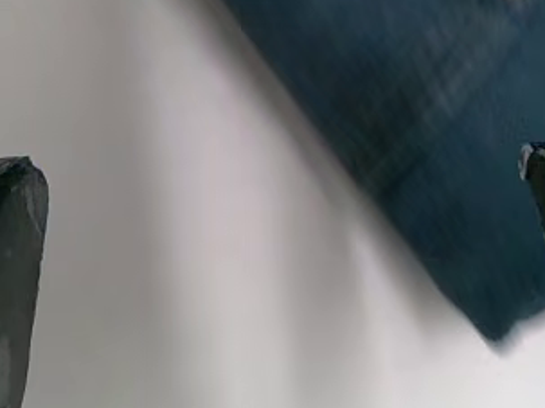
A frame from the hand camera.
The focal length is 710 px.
Does point (261, 252) sit beyond the 3 in mark from the camera? True or false? True.
How far does the camera sit from point (405, 182)? 6.0 in.
How far from the camera would you say point (141, 151) is? 6.7 in.
How far away does point (186, 51) sit from the point where this was shot? 6.7 in.
Range to point (432, 265)? 6.1 in.
depth from camera for point (144, 238) 6.7 in.
Quick sanity check: point (187, 331) more than 10 in out from the camera? True or false? False.
